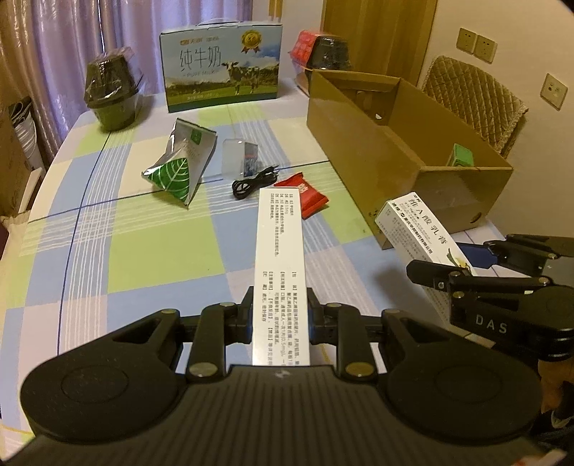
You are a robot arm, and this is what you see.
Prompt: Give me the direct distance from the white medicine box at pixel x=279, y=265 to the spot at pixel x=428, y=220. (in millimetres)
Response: Roughly 143 mm.

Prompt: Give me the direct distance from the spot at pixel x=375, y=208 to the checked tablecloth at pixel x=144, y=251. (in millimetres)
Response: Roughly 299 mm.

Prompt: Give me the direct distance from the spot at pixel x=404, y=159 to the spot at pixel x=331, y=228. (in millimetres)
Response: Roughly 137 mm.

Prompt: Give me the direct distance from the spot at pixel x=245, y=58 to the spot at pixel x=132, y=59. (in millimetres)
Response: Roughly 270 mm.

